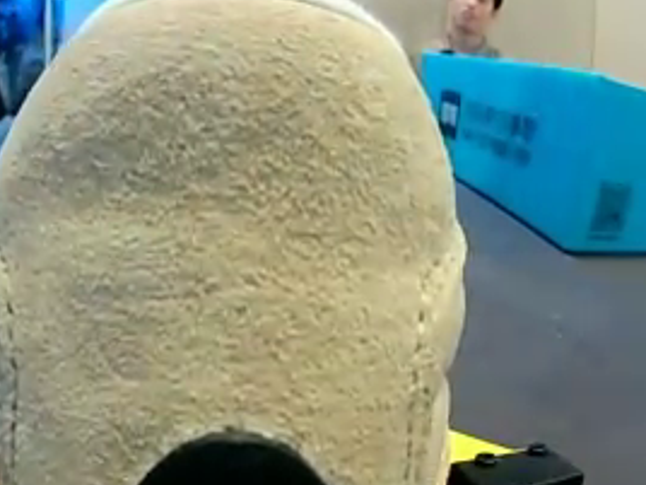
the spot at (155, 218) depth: 6.4 centimeters
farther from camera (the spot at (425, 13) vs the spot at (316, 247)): The spot at (425, 13)
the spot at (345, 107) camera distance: 6.9 centimeters
